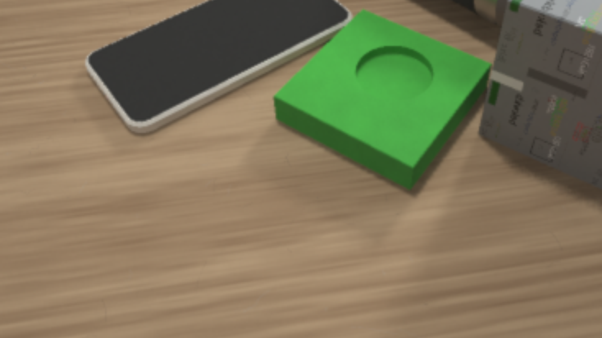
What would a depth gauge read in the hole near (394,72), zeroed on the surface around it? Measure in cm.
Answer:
0.6
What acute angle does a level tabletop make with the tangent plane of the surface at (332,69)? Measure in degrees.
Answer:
0
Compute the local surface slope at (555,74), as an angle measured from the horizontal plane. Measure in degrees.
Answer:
90
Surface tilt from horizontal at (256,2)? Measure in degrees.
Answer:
0
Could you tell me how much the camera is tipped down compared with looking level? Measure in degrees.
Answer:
53
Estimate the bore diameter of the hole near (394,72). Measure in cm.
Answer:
4.3
